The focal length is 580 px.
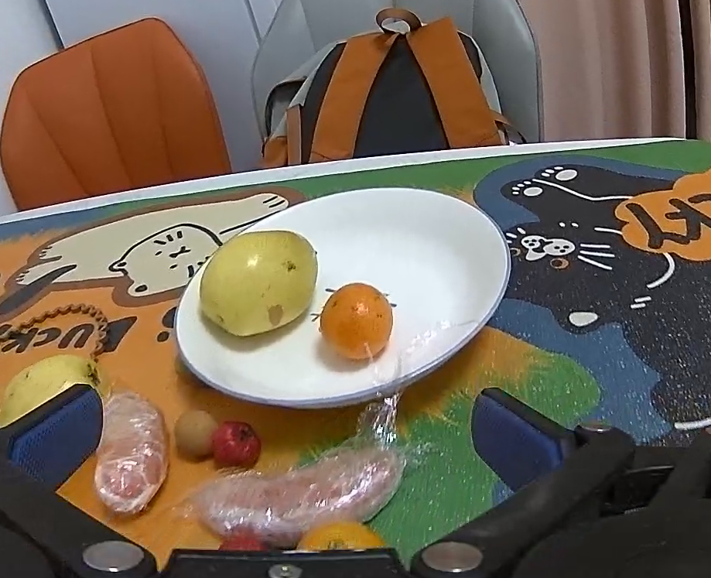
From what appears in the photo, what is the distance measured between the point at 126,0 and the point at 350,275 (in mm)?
1018

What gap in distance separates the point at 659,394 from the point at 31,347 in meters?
0.455

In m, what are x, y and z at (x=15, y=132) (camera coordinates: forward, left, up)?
(1.018, 0.701, 0.321)

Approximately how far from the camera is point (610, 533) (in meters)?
0.061

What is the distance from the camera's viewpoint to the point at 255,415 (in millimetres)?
322

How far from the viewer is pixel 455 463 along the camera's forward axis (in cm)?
26.9

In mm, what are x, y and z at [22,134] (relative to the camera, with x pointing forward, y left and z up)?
(1026, 687, 318)

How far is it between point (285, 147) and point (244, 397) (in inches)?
24.10

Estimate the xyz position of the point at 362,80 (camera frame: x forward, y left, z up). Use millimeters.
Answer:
(787, -14, 296)

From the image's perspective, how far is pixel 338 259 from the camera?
1.344ft

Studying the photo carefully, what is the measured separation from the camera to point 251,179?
59.6 cm

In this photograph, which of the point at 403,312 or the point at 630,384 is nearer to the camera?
the point at 630,384

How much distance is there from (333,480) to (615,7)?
1.518 meters

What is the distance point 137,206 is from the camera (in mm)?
611

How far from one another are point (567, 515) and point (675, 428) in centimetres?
22.3

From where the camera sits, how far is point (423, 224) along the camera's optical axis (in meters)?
0.396

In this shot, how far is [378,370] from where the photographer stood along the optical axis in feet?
1.054

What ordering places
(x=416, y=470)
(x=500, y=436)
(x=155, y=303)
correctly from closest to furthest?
(x=500, y=436) → (x=416, y=470) → (x=155, y=303)

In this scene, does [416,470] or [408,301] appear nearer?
[416,470]

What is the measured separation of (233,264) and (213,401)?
3.32 inches

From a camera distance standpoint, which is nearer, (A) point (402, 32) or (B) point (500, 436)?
(B) point (500, 436)

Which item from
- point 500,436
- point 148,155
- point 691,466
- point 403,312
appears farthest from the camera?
point 148,155

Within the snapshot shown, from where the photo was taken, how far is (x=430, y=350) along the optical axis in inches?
11.54
